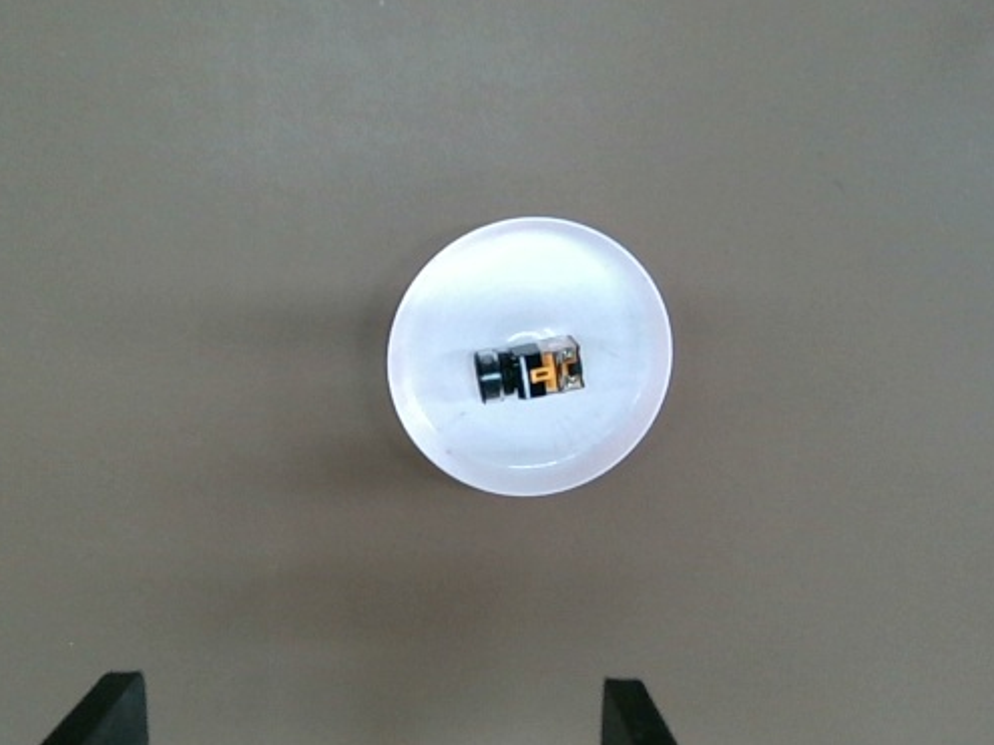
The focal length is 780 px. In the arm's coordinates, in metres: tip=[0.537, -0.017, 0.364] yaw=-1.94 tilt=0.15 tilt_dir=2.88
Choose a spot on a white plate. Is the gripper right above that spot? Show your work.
White plate: at (529, 272)
Where the gripper would land: (400, 364)
Gap right in the picture: about 0.084 m
Gap up in the picture: about 0.057 m
Picture right, in the arm's axes = (cos(yaw), sin(yaw)) = (cos(-1.94), sin(-1.94)) = (-0.361, -0.933)
Picture up, in the arm's axes = (-sin(yaw), cos(yaw)) = (0.933, -0.361)
Move = gap right * picture right + gap up * picture up = 0.084 * (-0.361, -0.933) + 0.057 * (0.933, -0.361) = (0.023, -0.099) m
Goal = tip + move = (0.537, -0.017) + (0.023, -0.099) = (0.560, -0.116) m
Length of the move = sqrt(0.023^2 + (-0.099)^2) = 0.102 m
Lined up (within 0.02 m)? 0.102 >= 0.02, so no
